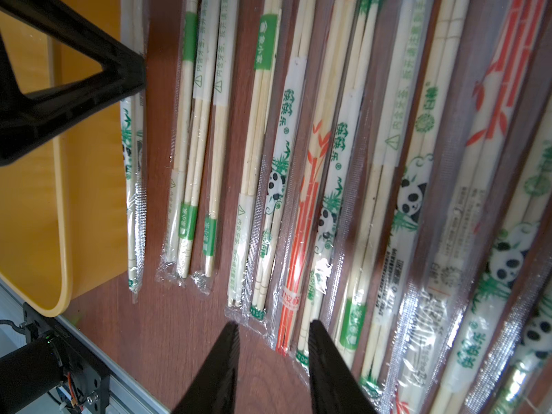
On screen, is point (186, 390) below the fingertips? yes
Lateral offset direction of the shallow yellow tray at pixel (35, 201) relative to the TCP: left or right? left
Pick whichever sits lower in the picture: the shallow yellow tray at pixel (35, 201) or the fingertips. the fingertips
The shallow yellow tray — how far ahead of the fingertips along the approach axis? 157 mm
